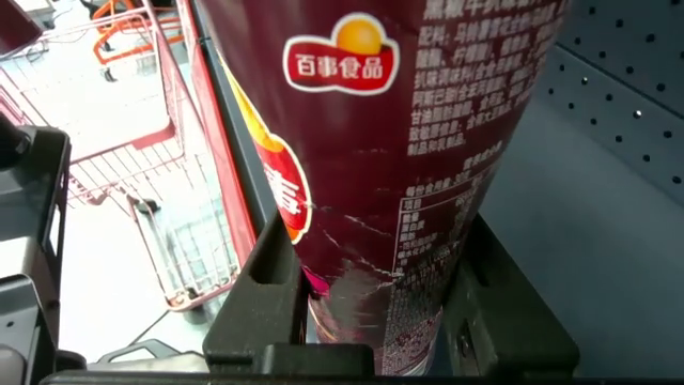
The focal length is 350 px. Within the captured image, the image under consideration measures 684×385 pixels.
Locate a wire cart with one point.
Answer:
[140, 160]

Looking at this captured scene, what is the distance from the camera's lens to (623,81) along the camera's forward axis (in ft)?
0.89

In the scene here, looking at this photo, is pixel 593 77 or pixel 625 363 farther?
pixel 593 77

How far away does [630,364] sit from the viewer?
0.19 m

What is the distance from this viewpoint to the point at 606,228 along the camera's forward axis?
0.808 feet

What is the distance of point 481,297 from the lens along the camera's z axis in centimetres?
8.0

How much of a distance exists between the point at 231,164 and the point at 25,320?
310mm

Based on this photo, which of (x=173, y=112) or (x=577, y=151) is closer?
(x=577, y=151)

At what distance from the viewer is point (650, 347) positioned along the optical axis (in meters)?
0.20

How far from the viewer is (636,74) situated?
26.0 centimetres

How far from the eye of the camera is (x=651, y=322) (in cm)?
20.6

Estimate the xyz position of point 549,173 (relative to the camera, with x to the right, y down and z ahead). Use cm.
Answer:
(16.1, -1.5, 27.9)

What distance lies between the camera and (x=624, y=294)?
21.7cm

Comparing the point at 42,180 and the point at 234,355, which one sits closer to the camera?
the point at 234,355

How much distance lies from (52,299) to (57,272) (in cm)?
3.8

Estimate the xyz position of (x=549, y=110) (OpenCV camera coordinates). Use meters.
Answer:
(0.190, -0.076, 0.329)

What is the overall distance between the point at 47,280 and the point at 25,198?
0.12m

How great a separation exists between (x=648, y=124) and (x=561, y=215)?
9.5cm
